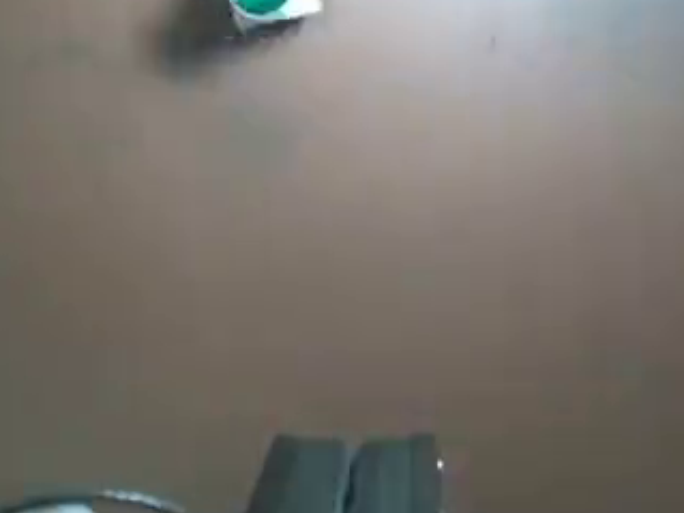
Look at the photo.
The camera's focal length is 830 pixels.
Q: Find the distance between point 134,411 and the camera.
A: Estimated at 46.3 cm.
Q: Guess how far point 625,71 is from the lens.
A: Depth: 39.8 cm.
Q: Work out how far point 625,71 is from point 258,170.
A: approx 18.9 cm
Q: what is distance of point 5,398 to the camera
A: About 46.2 cm from the camera.
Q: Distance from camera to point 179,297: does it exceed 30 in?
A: No
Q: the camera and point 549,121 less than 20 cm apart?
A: No
